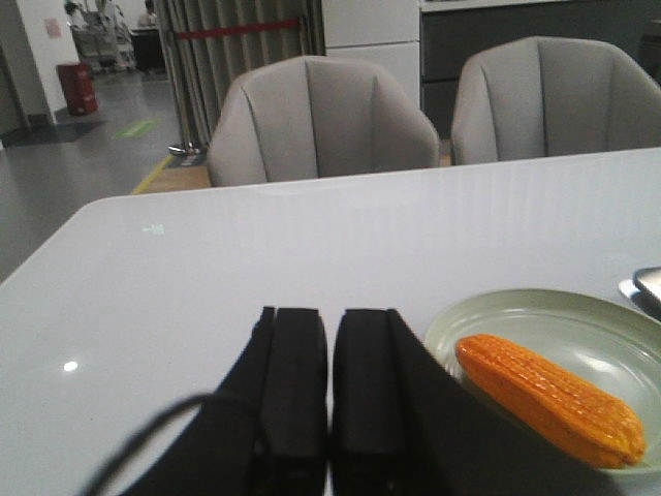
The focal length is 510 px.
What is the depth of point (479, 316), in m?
0.450
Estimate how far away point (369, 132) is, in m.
1.111
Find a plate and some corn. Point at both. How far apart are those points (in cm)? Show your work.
Plate: pixel (604, 341), depth ≈ 41.6 cm
Corn: pixel (591, 424), depth ≈ 30.2 cm
Difference across the image ≈ 7.3 cm
Depth difference = 41.6 - 30.2 = 11.4 cm
Straight-line distance = √(difference across the image² + depth difference²) = √(7.3² + 11.4²) = 13.5 cm
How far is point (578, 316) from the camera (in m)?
0.442
